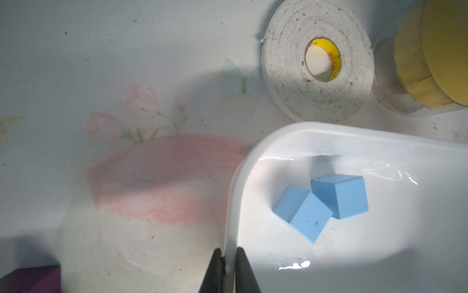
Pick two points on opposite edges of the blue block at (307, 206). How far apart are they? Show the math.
True span ≈ 3.1 cm
Edges: (292, 226), (316, 196)
Span in pixels = sqrt((316 - 292)^2 + (226 - 196)^2) = 38 px
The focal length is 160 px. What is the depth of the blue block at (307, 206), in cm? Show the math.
Depth = focal length * true span / span in pixels = 160 * 3.1 / 38 = 13.1 cm
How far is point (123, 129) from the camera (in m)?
0.138
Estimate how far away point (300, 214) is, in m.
0.136
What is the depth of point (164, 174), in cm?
14.2
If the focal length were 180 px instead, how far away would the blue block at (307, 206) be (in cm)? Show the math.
Depth = focal length * true span / span in pixels = 180 * 3.1 / 38 = 14.7 cm
